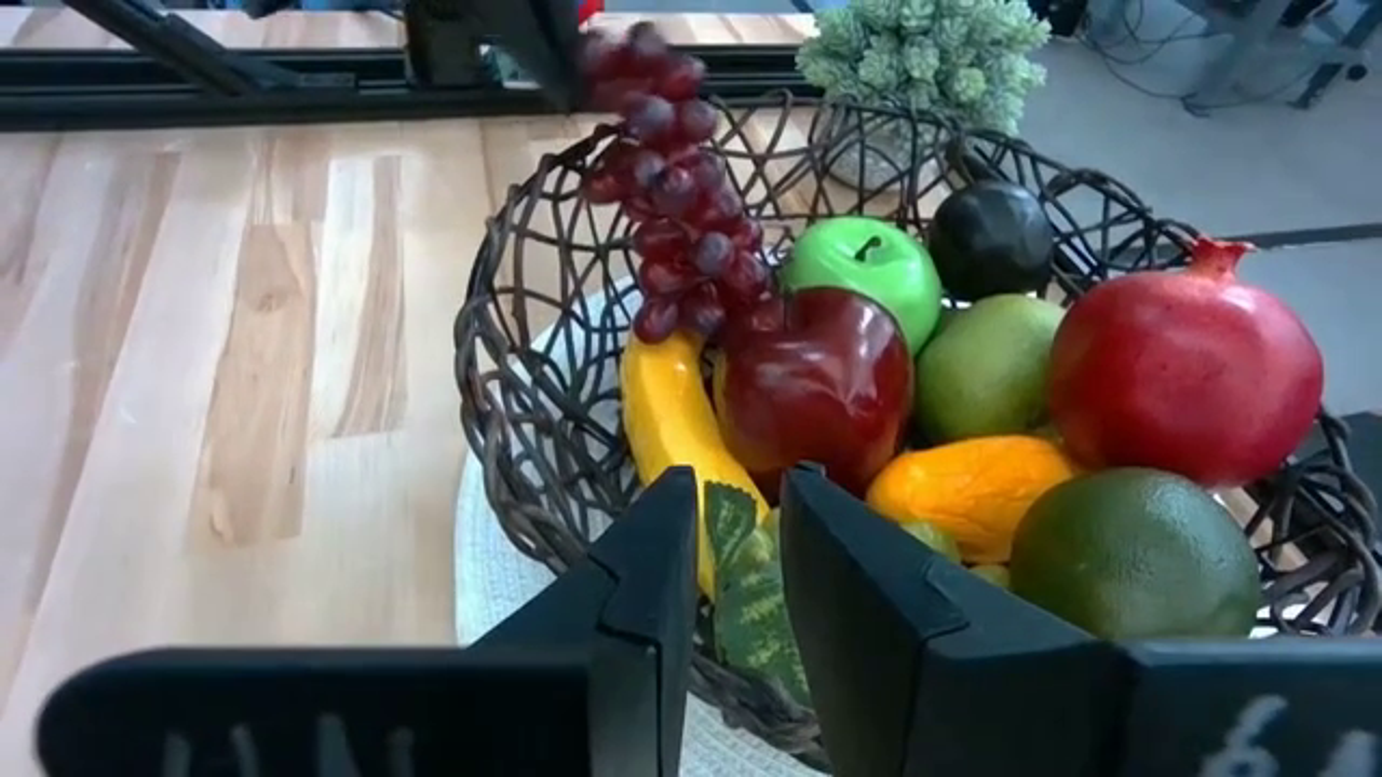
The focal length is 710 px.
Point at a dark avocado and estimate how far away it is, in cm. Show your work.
Location: (990, 236)
Edge pixels: (981, 181), (999, 292)
Size in the image = √((999 - 981)² + (292 - 181)²) = 112 px
True size ≈ 5.3 cm
Distance = focal length × true size / size in the image = 710 × 5.3 / 112 = 33.6 cm
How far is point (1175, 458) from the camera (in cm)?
23.0
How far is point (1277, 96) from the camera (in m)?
2.75
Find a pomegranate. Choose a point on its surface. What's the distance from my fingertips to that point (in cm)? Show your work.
Where the fingertips would meet: pixel (754, 504), depth ≈ 10.9 cm
Pomegranate: pixel (1188, 365), depth ≈ 22.6 cm
Ahead = object depth - fingertip depth = 22.6 - 10.9 = 11.7 cm
Right of the fingertips ≈ 15.3 cm
Down from the fingertips ≈ -2.5 cm
Distance = √(ahead² + right² + down²) = √(11.7² + 15.3² + (-2.5)²) = 19.4 cm
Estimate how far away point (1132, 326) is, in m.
0.24
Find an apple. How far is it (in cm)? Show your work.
Location: (856, 255)
Edge pixels: (801, 236), (941, 309)
Size in the image = √((941 - 801)² + (309 - 236)²) = 158 px
True size ≈ 7.1 cm
Distance = focal length × true size / size in the image = 710 × 7.1 / 158 = 31.9 cm
